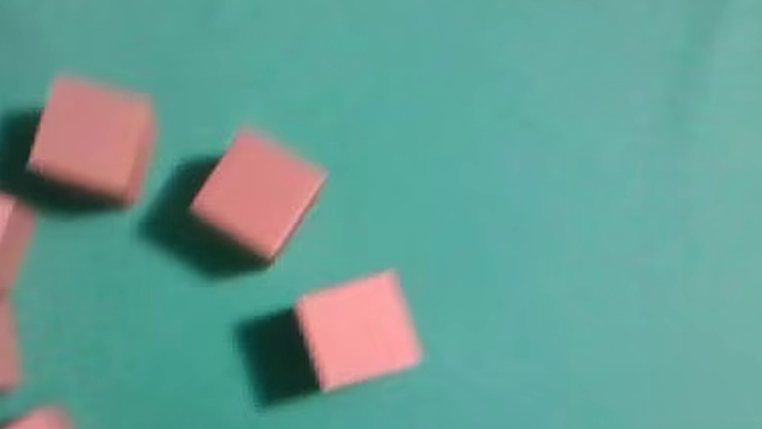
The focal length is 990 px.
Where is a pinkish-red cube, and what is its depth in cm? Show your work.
Location: (356, 324)
Endpoints: (307, 345), (410, 316)
Size in pixels = sqrt((410 - 307)^2 + (345 - 316)^2) = 107 px
True size ≈ 3.2 cm
Distance = focal length * true size / size in pixels = 990 * 3.2 / 107 = 29.6 cm
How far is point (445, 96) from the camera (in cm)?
33.0
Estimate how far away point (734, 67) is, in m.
0.332
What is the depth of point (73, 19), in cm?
33.5
